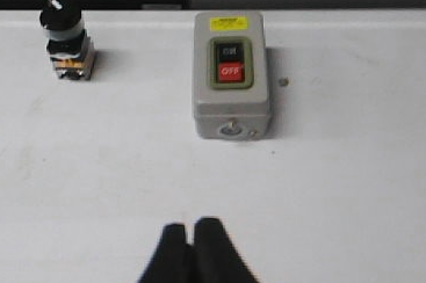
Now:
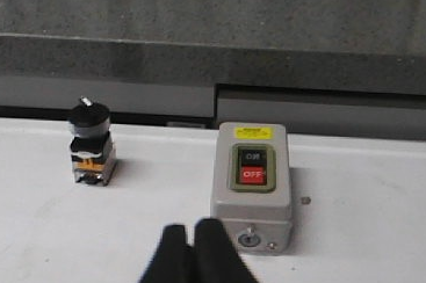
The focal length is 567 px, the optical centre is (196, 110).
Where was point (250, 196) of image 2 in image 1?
[229, 94]
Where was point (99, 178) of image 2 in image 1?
[80, 74]
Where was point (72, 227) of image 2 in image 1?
[62, 127]
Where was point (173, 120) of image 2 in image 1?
[147, 2]
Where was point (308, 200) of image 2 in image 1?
[285, 81]
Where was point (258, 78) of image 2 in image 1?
out of view
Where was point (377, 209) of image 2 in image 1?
[349, 86]
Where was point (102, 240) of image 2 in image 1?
[93, 138]
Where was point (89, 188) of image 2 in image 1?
[73, 84]
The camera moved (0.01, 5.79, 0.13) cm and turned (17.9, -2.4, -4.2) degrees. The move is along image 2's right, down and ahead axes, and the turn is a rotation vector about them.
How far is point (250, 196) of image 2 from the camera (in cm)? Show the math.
In image 1: (229, 94)
Lens distortion: small
Without the rotation = (229, 94) rotated by (-17.9, 2.4, 4.2) degrees = (249, 279)
Disparity in y = 279 - 196 = 83 px
Pixels from centre = 279 - 110 = 169 px
Depth = (focal length * move down - pixels from centre * move ahead) / disparity = (567 * 5.79 - 169 * 0.13) / 83 = (3282.93 - 21.97) / 83 = 3260.96 / 83 = 39.3 cm
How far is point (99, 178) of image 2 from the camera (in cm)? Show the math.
In image 1: (80, 74)
Lens distortion: small
Without the rotation = (80, 74) rotated by (-17.9, 2.4, 4.2) degrees = (98, 246)
Disparity in y = 246 - 178 = 68 px
Pixels from centre = 246 - 110 = 136 px
Depth = (focal length * move down - pixels from centre * move ahead) / disparity = (567 * 5.79 - 136 * 0.13) / 68 = (3282.93 - 17.68) / 68 = 3265.25 / 68 = 48.0 cm
